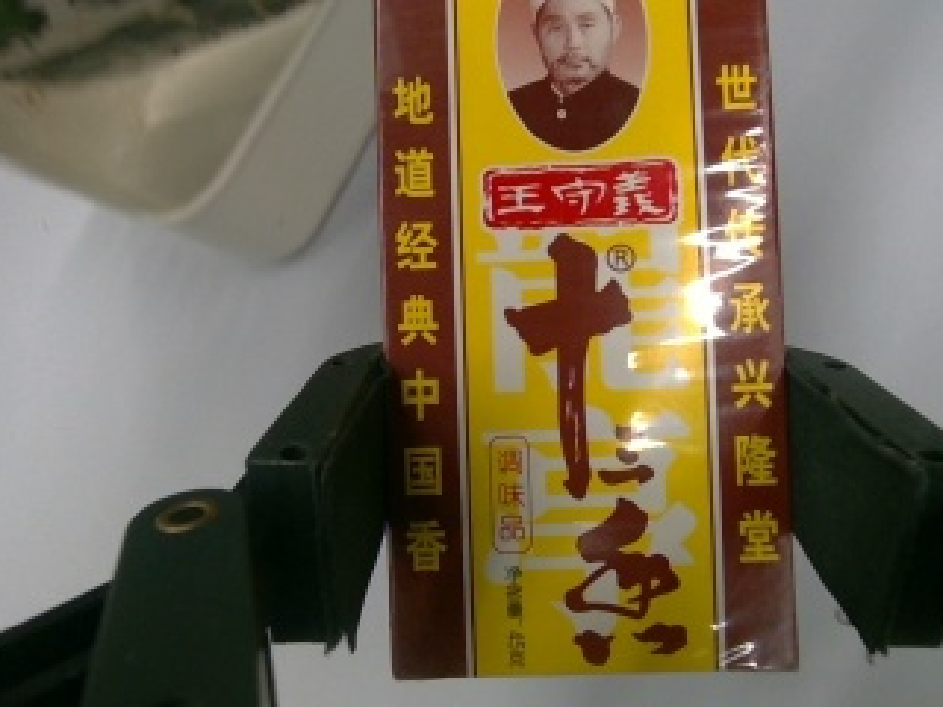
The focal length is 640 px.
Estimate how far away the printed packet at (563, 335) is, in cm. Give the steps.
Real size ≈ 5.2 cm
Endpoints: (387, 340), (779, 329)
Size in pixels = sqrt((779 - 387)^2 + (340 - 329)^2) = 392 px
Distance from the camera = focal length * real size / size in pixels = 640 * 5.2 / 392 = 8.5 cm
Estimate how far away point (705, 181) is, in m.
0.084
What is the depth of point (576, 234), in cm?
8.4
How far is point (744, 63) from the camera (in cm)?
8.5
